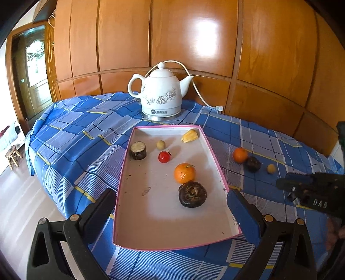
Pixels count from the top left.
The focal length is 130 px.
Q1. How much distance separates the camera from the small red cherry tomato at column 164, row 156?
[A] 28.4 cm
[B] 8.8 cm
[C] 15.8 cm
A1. [A]

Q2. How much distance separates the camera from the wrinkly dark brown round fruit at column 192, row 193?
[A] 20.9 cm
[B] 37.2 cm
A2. [A]

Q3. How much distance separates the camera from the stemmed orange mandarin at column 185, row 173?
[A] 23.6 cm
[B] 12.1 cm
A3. [A]

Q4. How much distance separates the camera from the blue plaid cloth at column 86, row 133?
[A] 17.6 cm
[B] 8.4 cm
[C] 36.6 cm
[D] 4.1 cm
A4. [C]

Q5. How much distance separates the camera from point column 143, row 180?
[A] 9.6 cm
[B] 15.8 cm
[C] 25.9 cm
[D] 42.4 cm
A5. [C]

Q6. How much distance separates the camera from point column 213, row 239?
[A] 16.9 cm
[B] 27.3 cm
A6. [A]

